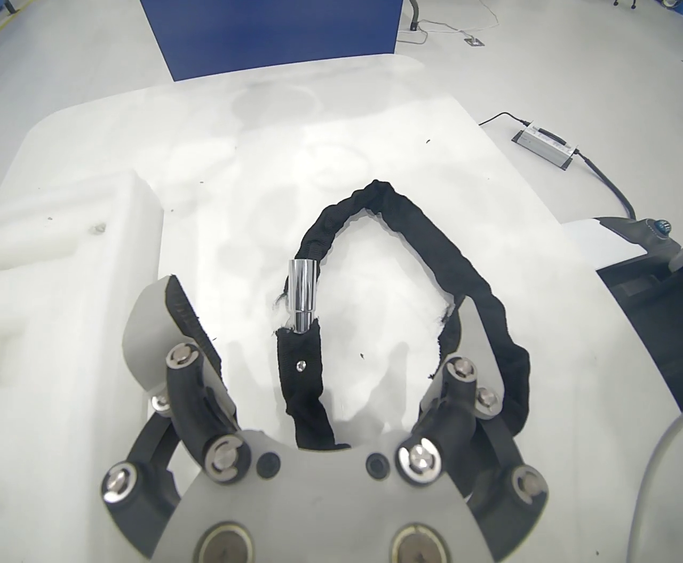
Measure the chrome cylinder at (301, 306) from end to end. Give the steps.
True span ≈ 4.9 cm
Opposite edges: (300, 333), (303, 259)
Apparent span = √((303 - 300)² + (333 - 259)²) = 74 px
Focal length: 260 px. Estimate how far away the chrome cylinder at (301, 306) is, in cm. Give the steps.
Depth = focal length × true span / apparent span = 260 × 4.9 / 74 = 17.2 cm
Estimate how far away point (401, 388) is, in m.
0.177
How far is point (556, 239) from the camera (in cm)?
23.3
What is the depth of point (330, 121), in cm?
31.3
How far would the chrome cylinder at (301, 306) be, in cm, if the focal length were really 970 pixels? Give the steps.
Depth = focal length × true span / apparent span = 970 × 4.9 / 74 = 64.2 cm
